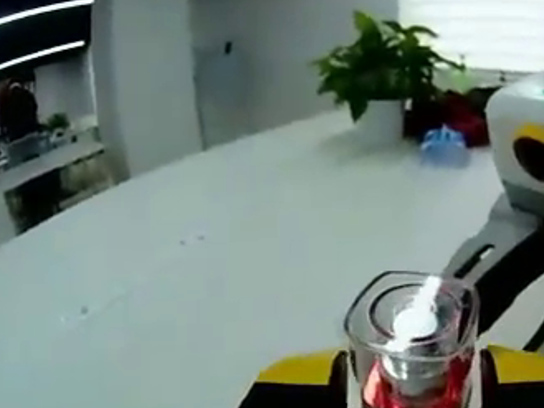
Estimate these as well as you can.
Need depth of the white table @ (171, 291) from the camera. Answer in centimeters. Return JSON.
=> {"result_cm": 43.7}
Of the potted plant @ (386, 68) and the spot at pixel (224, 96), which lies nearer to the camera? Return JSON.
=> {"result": "potted plant @ (386, 68)"}
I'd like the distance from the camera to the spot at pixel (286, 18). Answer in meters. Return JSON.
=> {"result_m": 2.543}
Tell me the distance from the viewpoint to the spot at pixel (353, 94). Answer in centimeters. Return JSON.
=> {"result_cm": 84.5}
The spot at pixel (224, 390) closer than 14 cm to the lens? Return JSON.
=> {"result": false}
